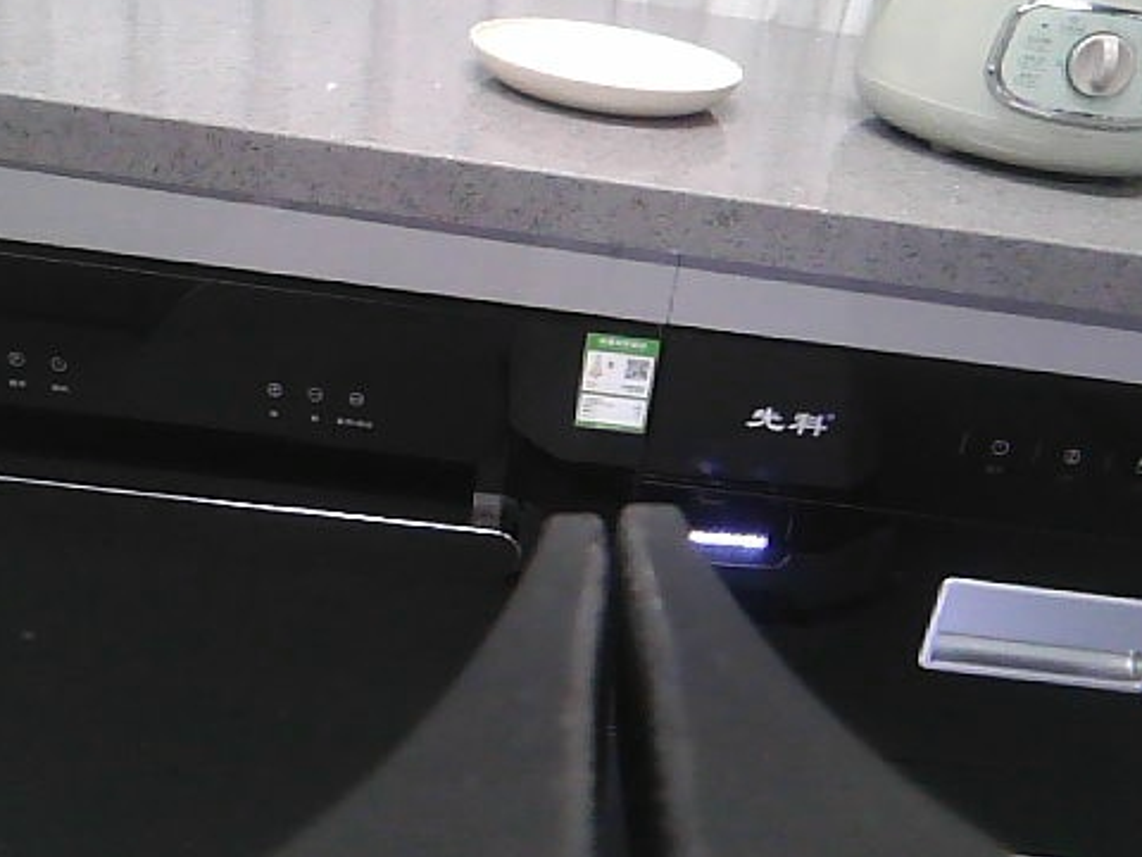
Depth estimate for the green-and-white sticker, please. [cm]
It's roughly 71.4 cm from the lens.
Grasp planning: width of the green-and-white sticker, in cm?
Around 4.2 cm across.
distance from the pot near <1019, 63> to the green-and-white sticker near <617, 360>, in cm?
approx 31.4 cm
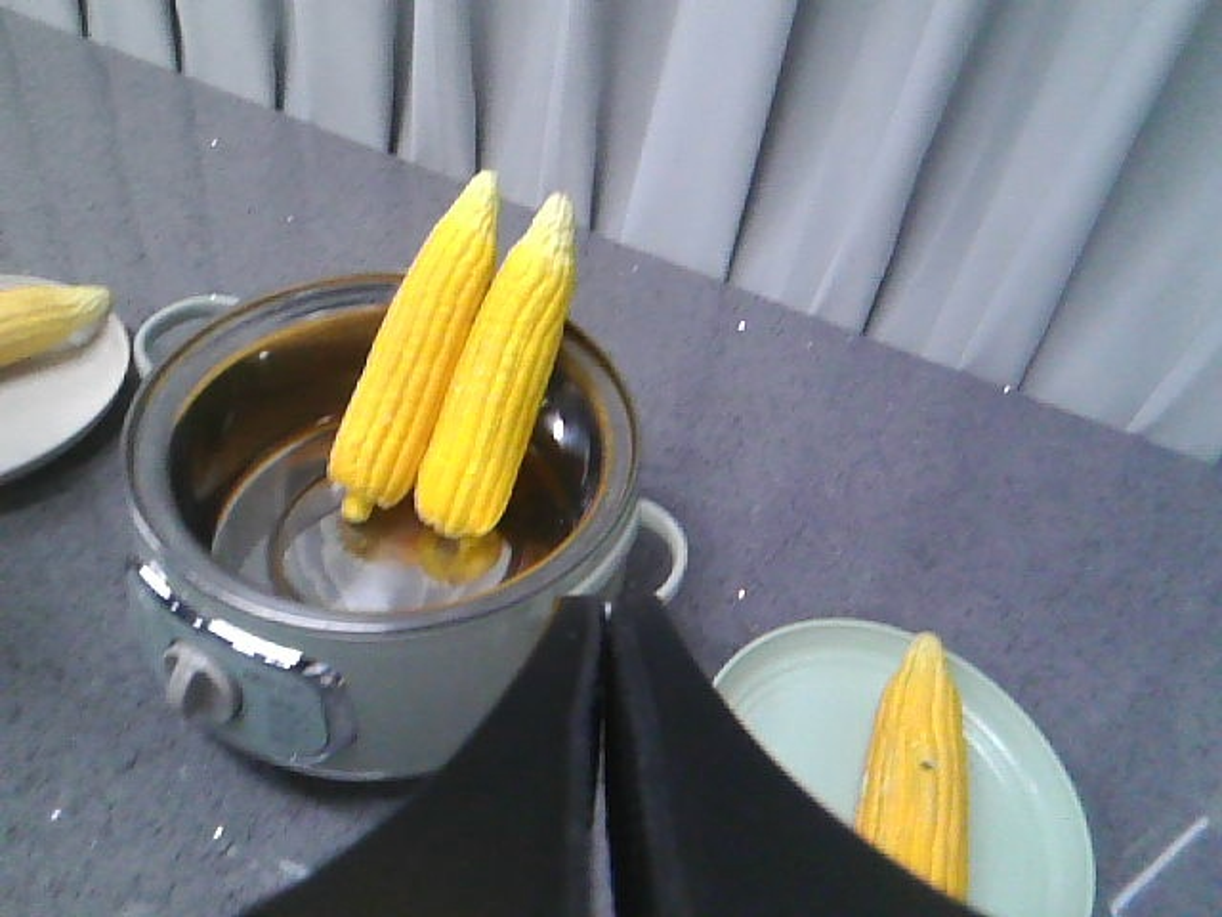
Depth estimate for the cream plate near <52, 396>, please. [cm]
It's roughly 60.0 cm from the lens.
Grasp planning: width of the corn near <388, 421>, in cm?
Around 4.0 cm across.
distance from the cream plate near <52, 396> to the corn near <388, 421>, in cm?
approx 26.9 cm
